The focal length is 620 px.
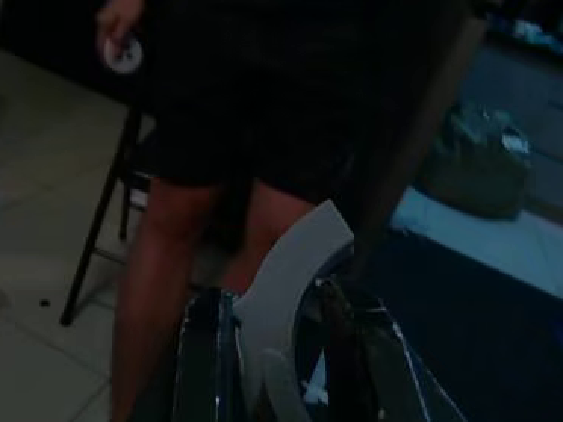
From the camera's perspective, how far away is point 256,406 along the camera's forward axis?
3.58 inches

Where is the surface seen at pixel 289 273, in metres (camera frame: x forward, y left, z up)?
(0.102, -0.001, -0.010)

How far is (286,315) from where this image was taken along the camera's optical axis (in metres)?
0.097

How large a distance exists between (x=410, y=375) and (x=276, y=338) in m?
0.023

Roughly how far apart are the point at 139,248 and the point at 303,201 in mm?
300

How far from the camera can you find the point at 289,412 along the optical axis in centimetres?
8.9

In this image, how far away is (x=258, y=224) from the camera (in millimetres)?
1003

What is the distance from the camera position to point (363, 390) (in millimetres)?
79

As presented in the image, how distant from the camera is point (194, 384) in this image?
7.5cm

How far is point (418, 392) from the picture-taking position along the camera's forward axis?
0.253 feet

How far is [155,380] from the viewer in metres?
0.080

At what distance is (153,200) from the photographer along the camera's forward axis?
40.85 inches

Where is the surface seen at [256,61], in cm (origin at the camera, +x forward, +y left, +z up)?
(92.7, 3.8, 22.4)

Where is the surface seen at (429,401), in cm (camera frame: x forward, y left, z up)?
(7.6, -1.8, -2.3)

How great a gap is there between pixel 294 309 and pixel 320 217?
22mm
